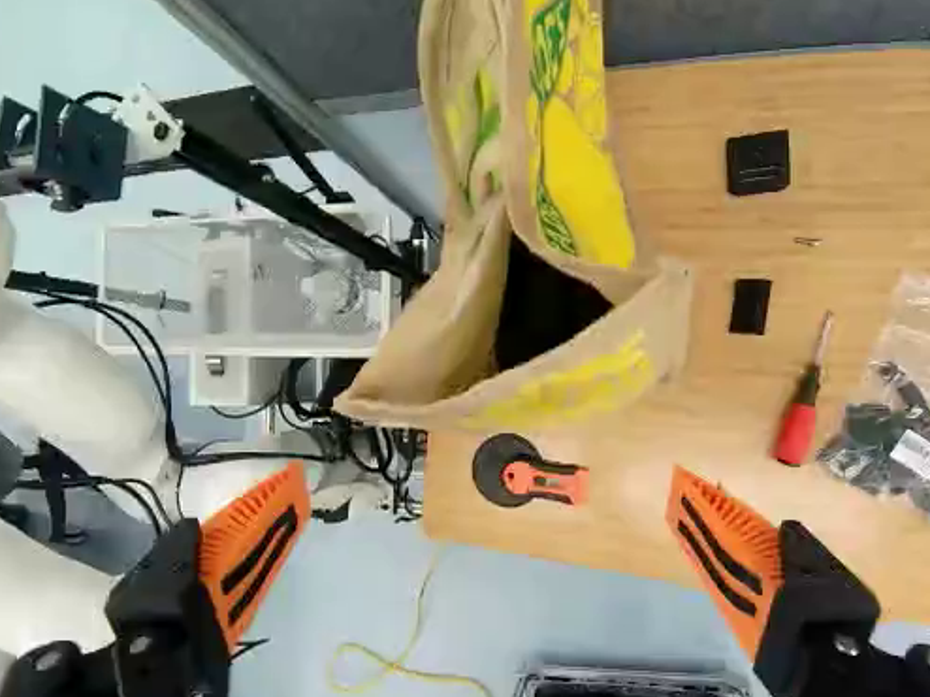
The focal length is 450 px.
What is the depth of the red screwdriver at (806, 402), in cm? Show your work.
Actual size ≈ 15.3 cm
Edges: (786, 464), (829, 333)
Apparent size = √((829 - 786)² + (464 - 333)²) = 138 px
Depth = focal length × actual size / apparent size = 450 × 15.3 / 138 = 49.9 cm
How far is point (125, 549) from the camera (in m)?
1.696
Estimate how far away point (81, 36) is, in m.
1.798
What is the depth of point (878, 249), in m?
0.477
